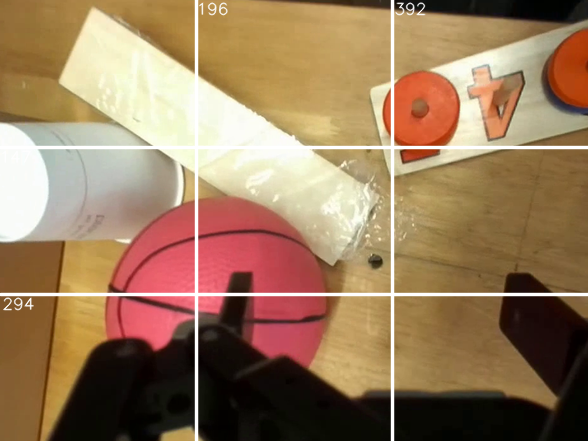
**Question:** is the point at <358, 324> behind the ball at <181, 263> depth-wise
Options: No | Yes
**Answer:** Yes

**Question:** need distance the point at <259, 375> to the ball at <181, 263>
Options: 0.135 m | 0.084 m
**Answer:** 0.135 m

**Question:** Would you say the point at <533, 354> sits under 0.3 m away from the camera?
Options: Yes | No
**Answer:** Yes

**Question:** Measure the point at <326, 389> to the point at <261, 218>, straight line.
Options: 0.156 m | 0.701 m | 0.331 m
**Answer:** 0.156 m

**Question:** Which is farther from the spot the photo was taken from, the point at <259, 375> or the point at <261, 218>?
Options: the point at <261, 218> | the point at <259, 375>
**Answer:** the point at <261, 218>

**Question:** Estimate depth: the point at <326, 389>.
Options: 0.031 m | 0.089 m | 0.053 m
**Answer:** 0.089 m

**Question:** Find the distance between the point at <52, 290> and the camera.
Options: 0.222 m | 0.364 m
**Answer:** 0.364 m

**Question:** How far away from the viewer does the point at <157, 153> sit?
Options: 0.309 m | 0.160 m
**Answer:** 0.309 m

